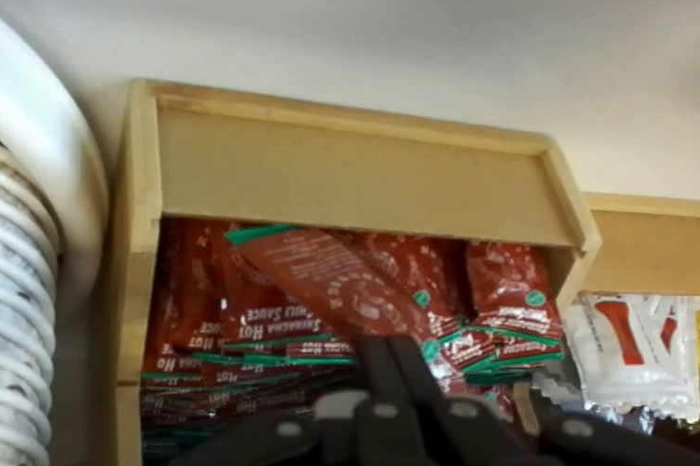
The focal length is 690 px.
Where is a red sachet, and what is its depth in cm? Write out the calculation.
Pixel: (341, 288)
Edges: (333, 327), (377, 270)
Size in pixels = sqrt((377 - 333)^2 + (327 - 270)^2) = 72 px
True size: about 2.3 cm
Distance from the camera = focal length * true size / size in pixels = 690 * 2.3 / 72 = 22.0 cm
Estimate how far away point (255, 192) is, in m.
0.212
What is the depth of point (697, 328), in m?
0.304
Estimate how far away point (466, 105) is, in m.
0.245
